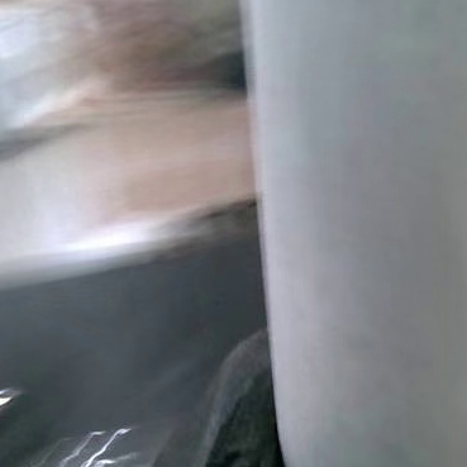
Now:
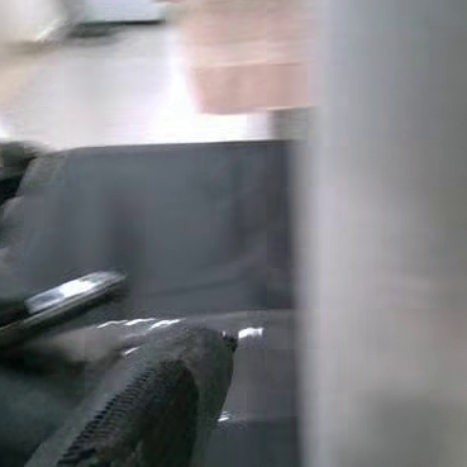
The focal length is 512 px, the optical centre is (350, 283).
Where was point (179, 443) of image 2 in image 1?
on the gripper
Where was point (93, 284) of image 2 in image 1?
out of view
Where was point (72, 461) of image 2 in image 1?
on the gripper
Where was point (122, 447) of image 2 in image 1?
on the gripper
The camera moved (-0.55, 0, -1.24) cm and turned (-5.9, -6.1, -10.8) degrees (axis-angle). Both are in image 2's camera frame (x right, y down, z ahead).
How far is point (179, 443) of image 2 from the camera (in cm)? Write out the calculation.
Same point in image 1: it moves with the camera, so can't triangulate
Estimated depth ≈ 7.5 cm
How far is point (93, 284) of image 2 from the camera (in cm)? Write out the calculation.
Same point in image 1: out of view, so can't triangulate
Estimated depth ≈ 22.6 cm
